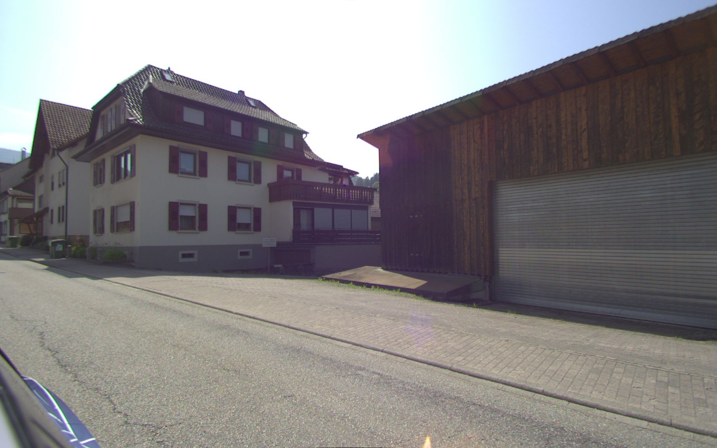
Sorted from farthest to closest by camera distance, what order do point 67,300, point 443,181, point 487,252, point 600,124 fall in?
1. point 443,181
2. point 487,252
3. point 600,124
4. point 67,300

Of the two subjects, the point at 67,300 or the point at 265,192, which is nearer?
the point at 67,300

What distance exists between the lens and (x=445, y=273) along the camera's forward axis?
15.2 m

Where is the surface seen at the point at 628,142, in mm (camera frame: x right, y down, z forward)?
(7540, -2145, 10200)

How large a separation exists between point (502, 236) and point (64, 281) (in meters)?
15.1

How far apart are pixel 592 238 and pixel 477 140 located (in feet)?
16.9

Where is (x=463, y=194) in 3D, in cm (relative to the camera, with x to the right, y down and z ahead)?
(426, -106, 1438)

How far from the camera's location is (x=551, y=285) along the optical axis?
12.1m

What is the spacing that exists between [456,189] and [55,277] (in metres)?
15.1

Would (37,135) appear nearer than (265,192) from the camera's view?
No

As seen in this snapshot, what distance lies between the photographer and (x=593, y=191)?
11.2 meters

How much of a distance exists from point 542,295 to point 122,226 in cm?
2100

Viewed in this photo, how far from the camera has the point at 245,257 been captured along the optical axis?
2323 cm

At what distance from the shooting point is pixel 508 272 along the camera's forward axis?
43.4 ft

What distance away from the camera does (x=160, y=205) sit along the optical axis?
19.5m

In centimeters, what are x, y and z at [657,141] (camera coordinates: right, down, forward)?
(792, -205, 969)

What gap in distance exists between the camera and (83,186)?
2939cm

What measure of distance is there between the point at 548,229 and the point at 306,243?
13.9 meters

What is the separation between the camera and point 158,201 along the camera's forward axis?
19.4m

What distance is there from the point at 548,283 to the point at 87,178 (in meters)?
33.0

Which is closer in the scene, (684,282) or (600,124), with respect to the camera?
(684,282)

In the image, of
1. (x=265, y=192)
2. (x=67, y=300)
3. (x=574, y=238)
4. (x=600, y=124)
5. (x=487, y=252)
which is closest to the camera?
(x=67, y=300)

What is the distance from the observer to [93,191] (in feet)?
79.7
